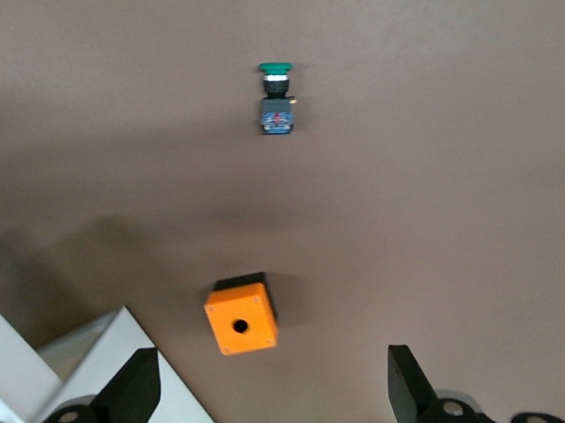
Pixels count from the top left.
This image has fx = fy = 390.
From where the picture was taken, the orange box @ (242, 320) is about 511 mm away.
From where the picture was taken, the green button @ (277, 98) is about 441 mm away.
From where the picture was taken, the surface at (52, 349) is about 565 mm away.
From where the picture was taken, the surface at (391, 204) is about 495 mm away.
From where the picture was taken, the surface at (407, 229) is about 505 mm away.
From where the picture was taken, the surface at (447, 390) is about 589 mm away.
